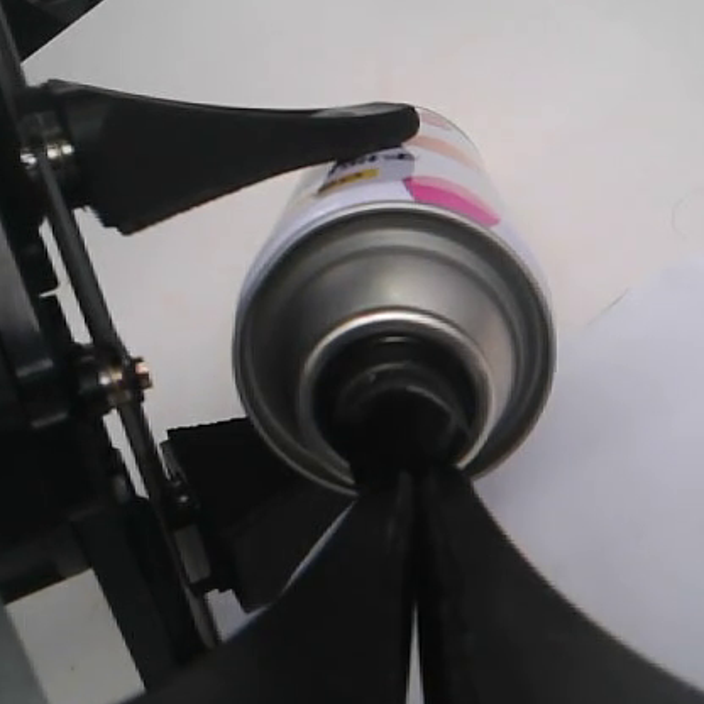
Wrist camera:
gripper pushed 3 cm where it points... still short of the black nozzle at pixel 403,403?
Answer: Nope
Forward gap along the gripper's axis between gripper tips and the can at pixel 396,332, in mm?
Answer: Roughly 27 mm.
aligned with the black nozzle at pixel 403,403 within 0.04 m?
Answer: Yep
